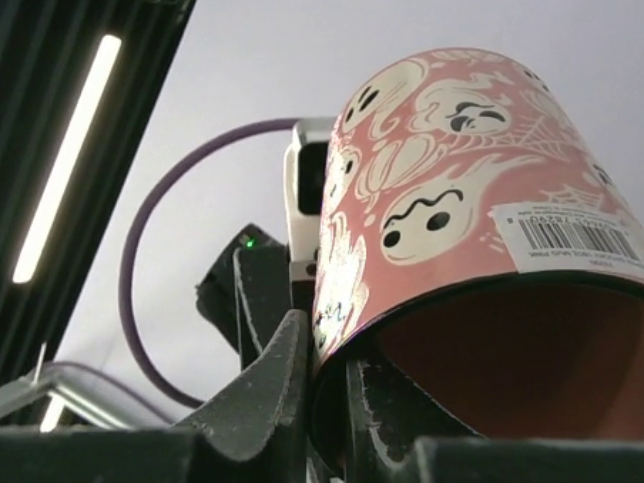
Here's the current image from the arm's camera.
### Say whether the spot at pixel column 556, row 24 is located less than 100 centimeters from the camera that shot this.
yes

### How far away does the spot at pixel column 362, row 352 sit from the point where this was shot?
Measured from the camera, the spot at pixel column 362, row 352 is 10.9 centimeters away.

### How much deeper does the spot at pixel column 69, row 10 sit in the image than the spot at pixel column 562, row 335?
The depth of the spot at pixel column 69, row 10 minus the depth of the spot at pixel column 562, row 335 comes out to 191.5 centimeters.

### Tell me the distance from the viewpoint to the spot at pixel column 520, row 12.
The camera is separated from the spot at pixel column 520, row 12 by 71.6 centimeters.

### Next, the distance between the spot at pixel column 362, row 352 and the spot at pixel column 562, row 335.
Taking depth into account, the spot at pixel column 362, row 352 and the spot at pixel column 562, row 335 are 7.9 centimeters apart.

